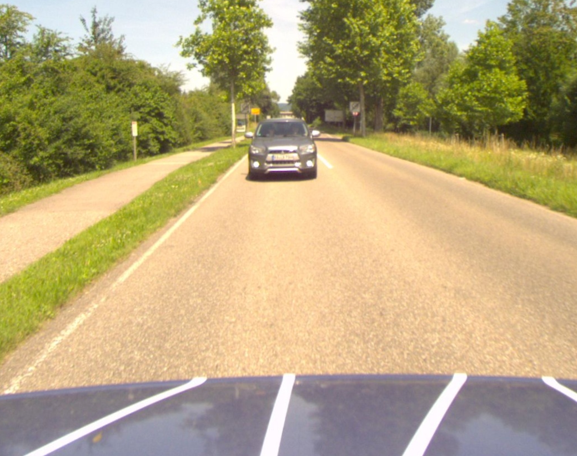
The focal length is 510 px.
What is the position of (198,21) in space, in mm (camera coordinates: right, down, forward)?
(-4798, -10815, 25183)

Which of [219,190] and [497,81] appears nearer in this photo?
[219,190]

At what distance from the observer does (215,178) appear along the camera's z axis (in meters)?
14.2

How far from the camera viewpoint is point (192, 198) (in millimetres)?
10849

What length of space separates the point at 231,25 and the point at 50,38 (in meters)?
11.3

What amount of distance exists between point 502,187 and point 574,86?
26.0 m

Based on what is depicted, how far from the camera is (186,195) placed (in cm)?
1133

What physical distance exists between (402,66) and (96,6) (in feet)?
74.1

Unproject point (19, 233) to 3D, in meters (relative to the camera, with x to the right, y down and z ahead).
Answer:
(-4.48, 0.06, 8.64)

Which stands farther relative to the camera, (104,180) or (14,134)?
(104,180)

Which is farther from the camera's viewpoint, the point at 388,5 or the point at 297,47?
the point at 297,47

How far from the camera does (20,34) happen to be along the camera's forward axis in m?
17.7

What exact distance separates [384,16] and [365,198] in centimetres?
2633

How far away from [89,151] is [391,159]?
1192cm

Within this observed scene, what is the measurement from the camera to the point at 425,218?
28.2 feet

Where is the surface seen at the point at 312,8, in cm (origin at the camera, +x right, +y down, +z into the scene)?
(165, -1508, 3277)

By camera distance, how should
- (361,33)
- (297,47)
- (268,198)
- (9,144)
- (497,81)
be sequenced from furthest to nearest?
(297,47), (361,33), (497,81), (9,144), (268,198)

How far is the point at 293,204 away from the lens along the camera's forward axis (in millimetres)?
10021

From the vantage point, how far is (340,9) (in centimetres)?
3531

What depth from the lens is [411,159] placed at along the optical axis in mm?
18963

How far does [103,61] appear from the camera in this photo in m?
26.3

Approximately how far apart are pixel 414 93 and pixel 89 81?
105ft

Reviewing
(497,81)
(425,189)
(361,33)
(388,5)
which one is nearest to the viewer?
(425,189)
